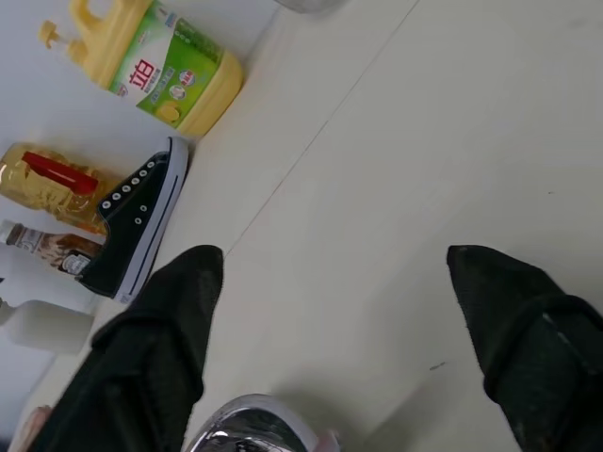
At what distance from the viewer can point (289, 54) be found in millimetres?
420

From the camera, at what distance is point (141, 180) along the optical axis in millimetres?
539

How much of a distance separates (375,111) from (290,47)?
0.245m

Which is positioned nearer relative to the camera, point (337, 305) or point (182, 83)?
point (337, 305)

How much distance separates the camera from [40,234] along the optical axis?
0.598m

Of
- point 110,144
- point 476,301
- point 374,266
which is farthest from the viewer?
point 110,144

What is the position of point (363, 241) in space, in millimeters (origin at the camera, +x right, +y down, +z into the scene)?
(33, 8, 187)

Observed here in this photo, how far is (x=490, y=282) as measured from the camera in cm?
8.0

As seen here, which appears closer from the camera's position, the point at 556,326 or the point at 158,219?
the point at 556,326

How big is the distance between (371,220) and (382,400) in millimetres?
86

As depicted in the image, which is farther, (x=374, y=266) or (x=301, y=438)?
(x=374, y=266)

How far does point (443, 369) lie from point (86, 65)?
0.572m

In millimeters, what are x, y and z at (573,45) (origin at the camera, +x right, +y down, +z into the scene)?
(105, -69, 140)

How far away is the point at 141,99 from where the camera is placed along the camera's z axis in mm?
528

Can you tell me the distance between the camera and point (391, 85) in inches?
9.01

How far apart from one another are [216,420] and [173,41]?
1.520ft

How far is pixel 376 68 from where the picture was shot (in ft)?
0.831

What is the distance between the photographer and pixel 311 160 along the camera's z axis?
0.270m

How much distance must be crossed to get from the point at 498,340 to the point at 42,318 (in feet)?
2.426

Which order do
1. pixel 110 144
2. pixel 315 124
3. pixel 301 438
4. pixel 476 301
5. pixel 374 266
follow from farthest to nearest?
pixel 110 144 > pixel 315 124 > pixel 374 266 > pixel 301 438 > pixel 476 301

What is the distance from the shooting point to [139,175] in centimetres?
54.5

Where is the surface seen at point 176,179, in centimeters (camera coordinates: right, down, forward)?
(-18.2, -7.0, 55.4)

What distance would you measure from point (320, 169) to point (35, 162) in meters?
0.496
